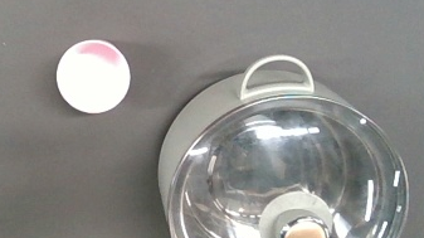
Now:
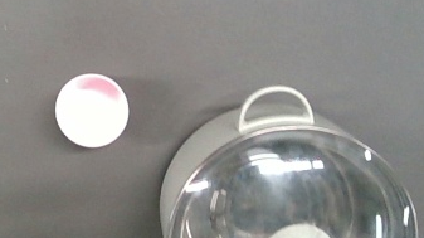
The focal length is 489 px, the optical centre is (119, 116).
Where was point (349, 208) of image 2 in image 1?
[342, 172]
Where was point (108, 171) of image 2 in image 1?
[107, 135]
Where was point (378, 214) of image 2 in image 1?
[370, 180]
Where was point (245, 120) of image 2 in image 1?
[247, 88]
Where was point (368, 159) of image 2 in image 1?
[363, 126]
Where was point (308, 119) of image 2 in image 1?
[309, 87]
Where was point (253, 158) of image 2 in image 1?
[251, 124]
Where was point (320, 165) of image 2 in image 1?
[316, 131]
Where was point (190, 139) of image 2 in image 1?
[190, 104]
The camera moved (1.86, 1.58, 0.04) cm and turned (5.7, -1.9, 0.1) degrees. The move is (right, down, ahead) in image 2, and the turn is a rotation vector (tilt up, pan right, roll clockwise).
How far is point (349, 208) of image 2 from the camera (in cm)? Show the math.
Match in image 1: (342, 172)
Lens distortion: small
Without the rotation = (342, 172) rotated by (-5.7, 1.9, -0.1) degrees = (366, 223)
Disparity in x = 366 − 349 = 17 px
Pixels from centre = 366 − 119 = 247 px
Depth = (focal length × move right − pixels from centre × move ahead) / disparity = (489 × 1.86 − 247 × 0.04) / 17 = (909.54 − 9.88) / 17 = 899.66 / 17 = 52.9 cm
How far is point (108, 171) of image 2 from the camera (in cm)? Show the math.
Match in image 1: (107, 135)
Lens distortion: small
Without the rotation = (107, 135) rotated by (-5.7, 1.9, -0.1) degrees = (123, 184)
Disparity in x = 123 − 108 = 15 px
Pixels from centre = 123 − 119 = 4 px
Depth = (focal length × move right − pixels from centre × move ahead) / disparity = (489 × 1.86 − 4 × 0.04) / 15 = (909.54 − 0.16) / 15 = 909.38 / 15 = 60.6 cm
